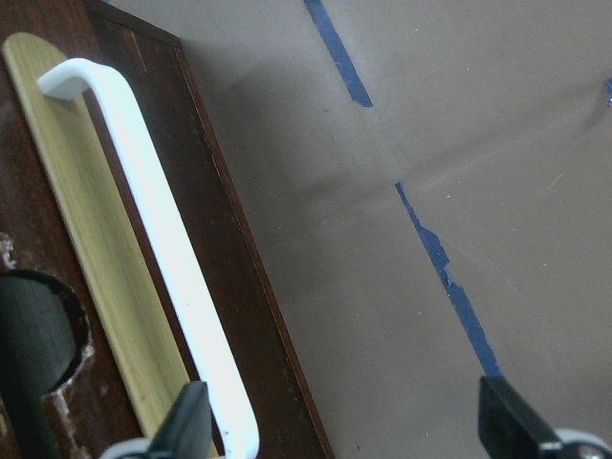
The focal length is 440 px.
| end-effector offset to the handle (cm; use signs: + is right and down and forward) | [-10.1, -11.4, 1.6] |
